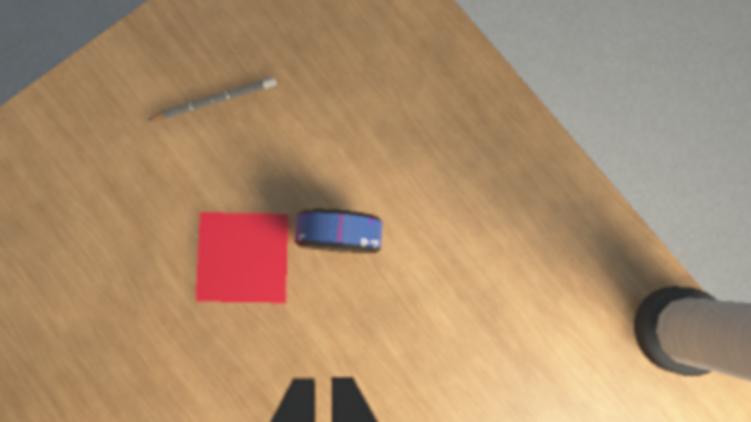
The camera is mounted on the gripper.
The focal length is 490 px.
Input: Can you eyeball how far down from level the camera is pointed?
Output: 81°
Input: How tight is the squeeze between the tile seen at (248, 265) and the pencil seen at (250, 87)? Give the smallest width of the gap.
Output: 110 mm
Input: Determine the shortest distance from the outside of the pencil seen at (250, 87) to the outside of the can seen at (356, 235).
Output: 150 mm
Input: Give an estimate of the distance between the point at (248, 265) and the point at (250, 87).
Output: 193 mm
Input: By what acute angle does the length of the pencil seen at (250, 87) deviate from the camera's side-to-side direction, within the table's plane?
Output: 18°
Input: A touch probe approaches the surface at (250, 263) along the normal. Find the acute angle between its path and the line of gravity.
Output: 0°
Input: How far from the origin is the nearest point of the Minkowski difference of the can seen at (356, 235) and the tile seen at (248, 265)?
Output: 22 mm
